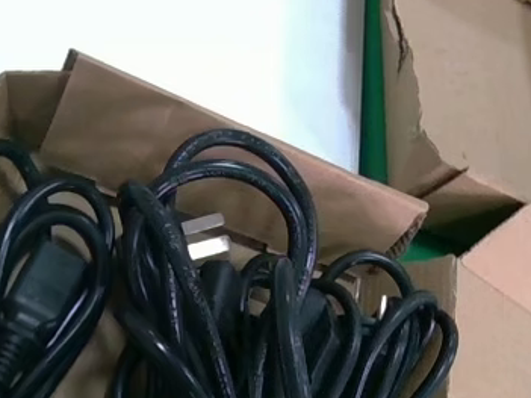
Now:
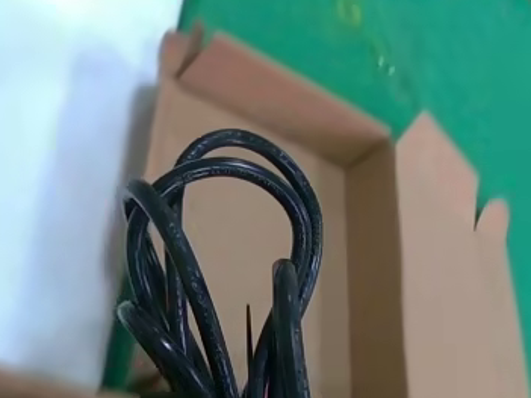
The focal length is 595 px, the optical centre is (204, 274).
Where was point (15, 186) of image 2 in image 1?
[254, 17]
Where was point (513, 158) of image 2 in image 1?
out of view
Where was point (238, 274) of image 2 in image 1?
[465, 113]
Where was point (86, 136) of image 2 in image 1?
out of view
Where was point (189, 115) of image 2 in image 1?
out of view
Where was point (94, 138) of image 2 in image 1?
out of view
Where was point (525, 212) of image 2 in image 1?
out of view
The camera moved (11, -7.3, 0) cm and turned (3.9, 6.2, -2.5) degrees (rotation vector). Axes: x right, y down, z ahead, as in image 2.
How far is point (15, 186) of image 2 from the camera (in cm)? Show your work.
In image 1: (254, 17)
Lens distortion: small
With the camera's turn undone = (254, 17) rotated by (-3.9, -6.2, 2.5) degrees = (199, 66)
Parallax in x = 199 - 15 = 184 px
Pixels from centre = 199 - 204 = -5 px
Depth = (focal length * move right - pixels from centre * move ahead) / parallax = (595 * 11 - (-5) * 0) / 184 = (6545 - 0) / 184 = 6545 / 184 = 35.6 cm
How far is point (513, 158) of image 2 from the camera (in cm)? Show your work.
In image 1: out of view, so can't triangulate
Estimated depth ≈ 69.1 cm
